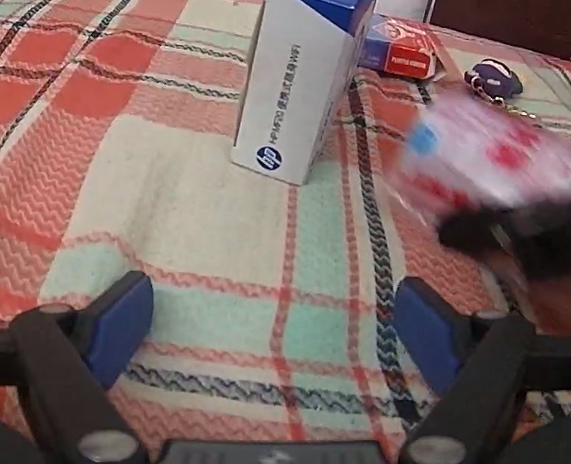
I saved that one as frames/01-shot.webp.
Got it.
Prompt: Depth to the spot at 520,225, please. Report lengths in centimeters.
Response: 16 centimetres

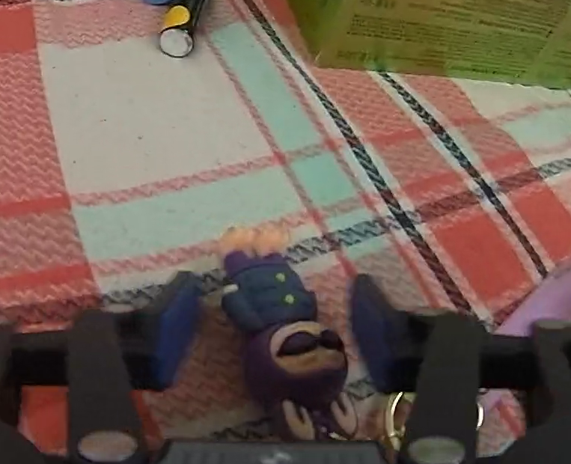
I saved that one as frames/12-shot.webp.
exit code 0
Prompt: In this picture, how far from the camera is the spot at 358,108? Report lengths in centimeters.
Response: 24 centimetres

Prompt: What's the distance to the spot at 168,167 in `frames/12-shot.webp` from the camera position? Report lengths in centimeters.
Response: 19 centimetres

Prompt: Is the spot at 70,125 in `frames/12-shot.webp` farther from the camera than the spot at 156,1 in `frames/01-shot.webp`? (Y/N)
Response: N

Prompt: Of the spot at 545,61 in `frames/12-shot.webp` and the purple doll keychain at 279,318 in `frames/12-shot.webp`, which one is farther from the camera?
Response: The spot at 545,61 in `frames/12-shot.webp`

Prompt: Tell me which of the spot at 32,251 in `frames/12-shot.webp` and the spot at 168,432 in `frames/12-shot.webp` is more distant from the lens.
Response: The spot at 32,251 in `frames/12-shot.webp`

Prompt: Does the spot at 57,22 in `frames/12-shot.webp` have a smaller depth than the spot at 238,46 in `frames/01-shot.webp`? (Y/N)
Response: Y

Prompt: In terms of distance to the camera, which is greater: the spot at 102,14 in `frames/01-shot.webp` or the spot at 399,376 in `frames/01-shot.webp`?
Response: The spot at 102,14 in `frames/01-shot.webp`

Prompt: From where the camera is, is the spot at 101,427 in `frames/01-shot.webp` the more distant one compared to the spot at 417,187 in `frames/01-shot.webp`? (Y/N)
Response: N

